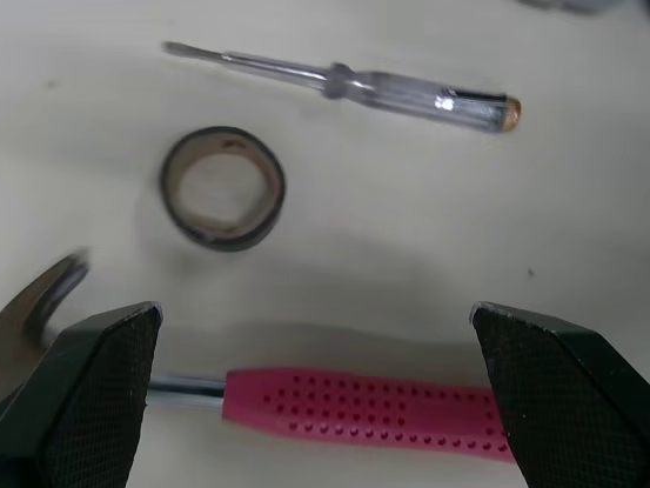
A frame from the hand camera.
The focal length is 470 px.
| the black tape roll width across | 4.2 centimeters |
